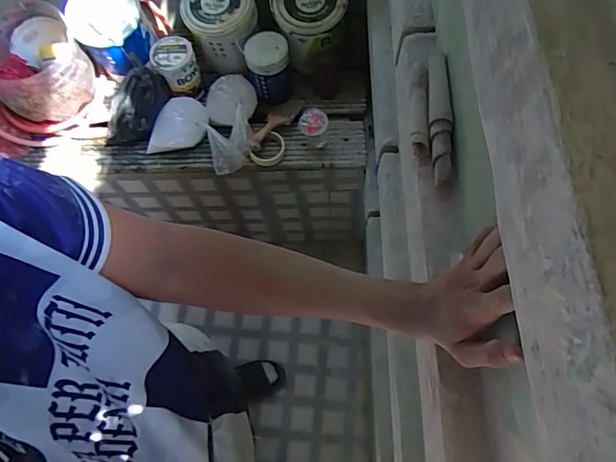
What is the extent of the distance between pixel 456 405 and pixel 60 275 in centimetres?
36.1

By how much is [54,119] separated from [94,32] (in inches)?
9.38

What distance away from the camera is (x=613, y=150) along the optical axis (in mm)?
200

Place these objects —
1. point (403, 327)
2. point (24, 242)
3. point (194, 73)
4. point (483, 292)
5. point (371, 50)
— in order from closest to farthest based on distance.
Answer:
point (24, 242), point (483, 292), point (403, 327), point (371, 50), point (194, 73)

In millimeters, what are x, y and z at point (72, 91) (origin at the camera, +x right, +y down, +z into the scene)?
(-581, -345, 1113)

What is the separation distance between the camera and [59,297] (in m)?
0.333

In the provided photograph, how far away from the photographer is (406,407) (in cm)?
70.1

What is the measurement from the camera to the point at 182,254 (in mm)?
414

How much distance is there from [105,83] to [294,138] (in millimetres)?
565

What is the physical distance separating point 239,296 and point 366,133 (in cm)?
85.5

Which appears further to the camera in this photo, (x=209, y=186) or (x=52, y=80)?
(x=209, y=186)

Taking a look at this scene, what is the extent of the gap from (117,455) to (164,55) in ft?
3.226

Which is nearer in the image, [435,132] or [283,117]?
[435,132]

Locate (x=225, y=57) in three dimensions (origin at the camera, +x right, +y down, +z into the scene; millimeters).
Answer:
(-212, -448, 1167)

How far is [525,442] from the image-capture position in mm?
338

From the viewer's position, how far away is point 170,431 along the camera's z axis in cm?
41.8

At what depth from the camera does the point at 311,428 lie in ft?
4.709

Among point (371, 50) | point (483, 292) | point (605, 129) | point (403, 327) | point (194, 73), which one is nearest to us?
point (605, 129)

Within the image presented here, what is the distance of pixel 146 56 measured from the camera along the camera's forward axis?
1.144 meters

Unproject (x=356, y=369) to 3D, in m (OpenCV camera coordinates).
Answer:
(0.157, 0.447, 1.462)

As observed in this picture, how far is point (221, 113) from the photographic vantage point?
1.148 metres

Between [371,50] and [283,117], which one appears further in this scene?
[283,117]

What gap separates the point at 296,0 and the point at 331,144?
13.81 inches
